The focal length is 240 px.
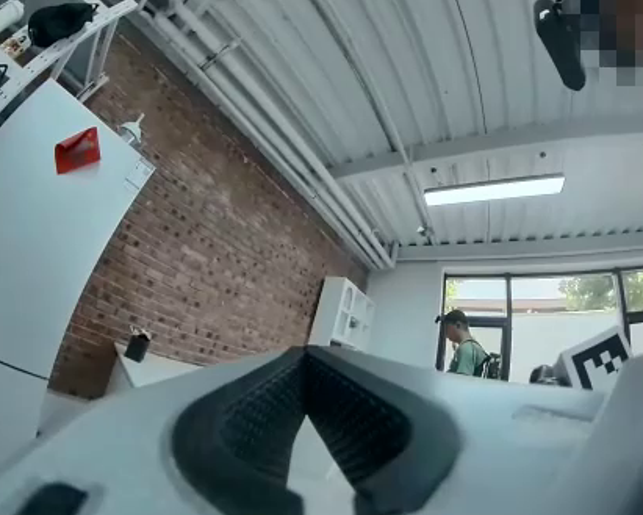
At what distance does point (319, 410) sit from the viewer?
0.337 feet

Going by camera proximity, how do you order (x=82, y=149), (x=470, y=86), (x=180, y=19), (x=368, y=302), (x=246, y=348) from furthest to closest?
(x=368, y=302) → (x=246, y=348) → (x=470, y=86) → (x=180, y=19) → (x=82, y=149)

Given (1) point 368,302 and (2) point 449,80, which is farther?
(1) point 368,302

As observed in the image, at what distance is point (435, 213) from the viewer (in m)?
2.600

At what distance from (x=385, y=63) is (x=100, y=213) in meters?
1.832

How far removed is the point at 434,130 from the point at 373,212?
4.279 ft

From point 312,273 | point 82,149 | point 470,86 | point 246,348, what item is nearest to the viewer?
point 82,149

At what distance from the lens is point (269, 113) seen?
4.763 ft

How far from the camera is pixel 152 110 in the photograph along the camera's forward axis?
1.116m

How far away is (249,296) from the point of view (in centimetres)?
183.9

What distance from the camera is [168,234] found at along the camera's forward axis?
1296mm

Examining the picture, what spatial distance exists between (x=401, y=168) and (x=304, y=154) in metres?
0.847

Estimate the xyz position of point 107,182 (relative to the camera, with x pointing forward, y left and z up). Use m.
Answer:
(0.574, 0.703, 0.233)

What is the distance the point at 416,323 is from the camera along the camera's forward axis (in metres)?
3.010

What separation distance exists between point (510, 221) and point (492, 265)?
2.197 ft

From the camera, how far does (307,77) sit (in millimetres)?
1512

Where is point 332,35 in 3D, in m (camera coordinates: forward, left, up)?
(1.188, -0.113, 1.463)

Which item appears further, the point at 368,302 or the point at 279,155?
the point at 368,302

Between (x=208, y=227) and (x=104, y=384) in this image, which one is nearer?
(x=104, y=384)

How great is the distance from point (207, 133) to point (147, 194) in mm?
651

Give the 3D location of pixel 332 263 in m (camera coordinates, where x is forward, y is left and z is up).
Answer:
(2.810, -0.131, -0.075)

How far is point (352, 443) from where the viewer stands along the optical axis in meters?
0.081

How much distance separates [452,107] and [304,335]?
2.414 metres
